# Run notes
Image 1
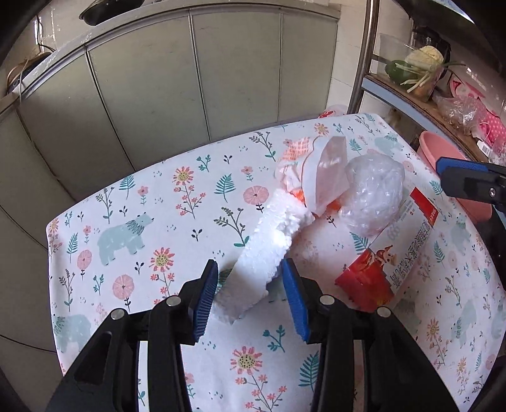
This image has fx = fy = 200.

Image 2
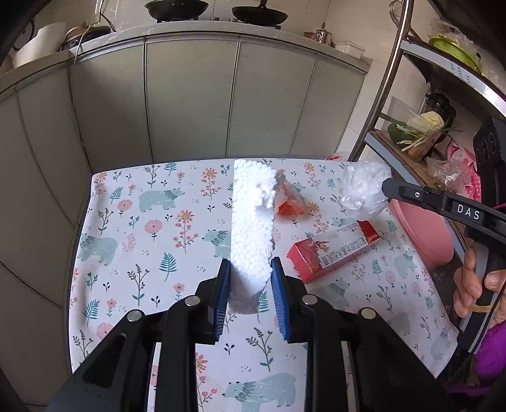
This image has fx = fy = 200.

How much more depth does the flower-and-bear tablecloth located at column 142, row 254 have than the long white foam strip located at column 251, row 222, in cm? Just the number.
6.7
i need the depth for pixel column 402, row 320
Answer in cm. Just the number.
17.2
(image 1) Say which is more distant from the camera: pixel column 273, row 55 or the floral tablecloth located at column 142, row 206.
pixel column 273, row 55
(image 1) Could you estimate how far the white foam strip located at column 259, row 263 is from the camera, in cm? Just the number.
12.1
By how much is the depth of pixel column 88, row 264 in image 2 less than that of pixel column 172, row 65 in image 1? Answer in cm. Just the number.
37.0
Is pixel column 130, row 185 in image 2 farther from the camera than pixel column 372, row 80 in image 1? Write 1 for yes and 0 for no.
0
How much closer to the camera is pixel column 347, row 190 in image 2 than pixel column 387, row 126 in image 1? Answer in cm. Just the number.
5.0
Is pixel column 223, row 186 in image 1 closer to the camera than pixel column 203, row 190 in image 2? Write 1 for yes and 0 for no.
1
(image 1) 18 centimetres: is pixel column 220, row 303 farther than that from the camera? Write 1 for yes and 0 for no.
0
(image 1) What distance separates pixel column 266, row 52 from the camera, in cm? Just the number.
64.1
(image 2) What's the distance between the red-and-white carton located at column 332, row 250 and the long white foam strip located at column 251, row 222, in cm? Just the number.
12.8
